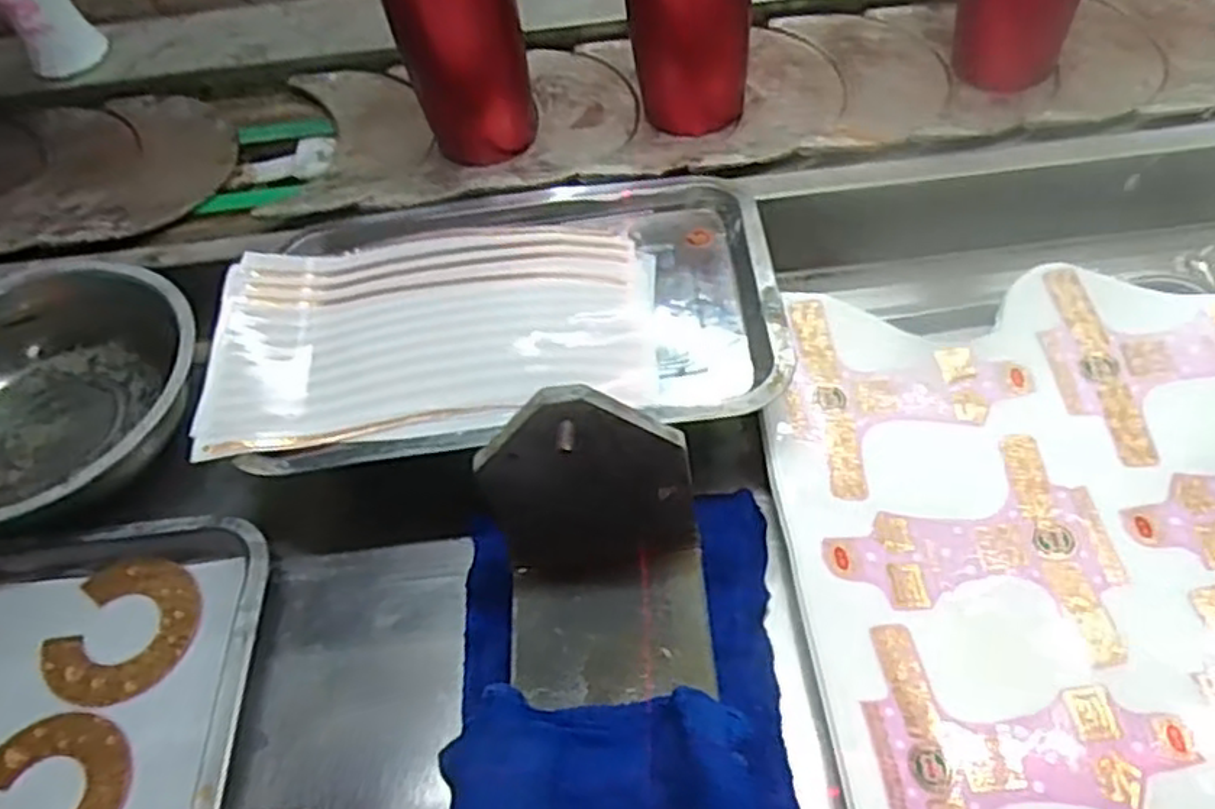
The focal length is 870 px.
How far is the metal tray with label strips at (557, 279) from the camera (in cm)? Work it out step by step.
Edges: (206, 370), (781, 298)
Physical span ~ 34.1 cm
Span in the image = sqrt((781 - 206)**2 + (370 - 298)**2) = 579 px
Depth = focal length * physical span / span in the image = 870 * 34.1 / 579 = 51.2 cm
